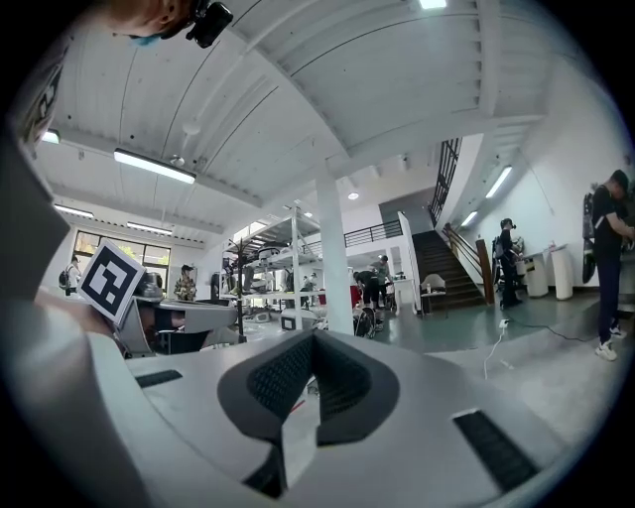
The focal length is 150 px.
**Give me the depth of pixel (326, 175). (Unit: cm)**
183

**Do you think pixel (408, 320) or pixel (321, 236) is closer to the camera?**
pixel (321, 236)

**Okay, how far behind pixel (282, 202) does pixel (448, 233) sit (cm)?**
114

